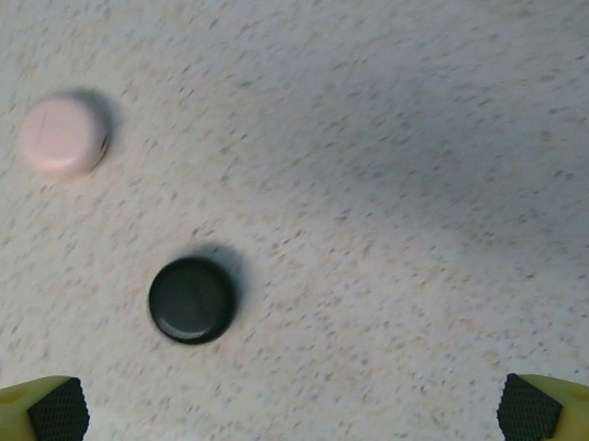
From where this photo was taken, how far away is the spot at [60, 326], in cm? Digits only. 24.2
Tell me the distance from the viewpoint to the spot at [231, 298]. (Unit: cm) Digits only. 23.1
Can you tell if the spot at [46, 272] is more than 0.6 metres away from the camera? No
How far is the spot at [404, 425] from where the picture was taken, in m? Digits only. 0.233
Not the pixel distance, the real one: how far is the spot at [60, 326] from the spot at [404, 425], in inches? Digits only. 8.0
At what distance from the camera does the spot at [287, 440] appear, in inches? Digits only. 9.1
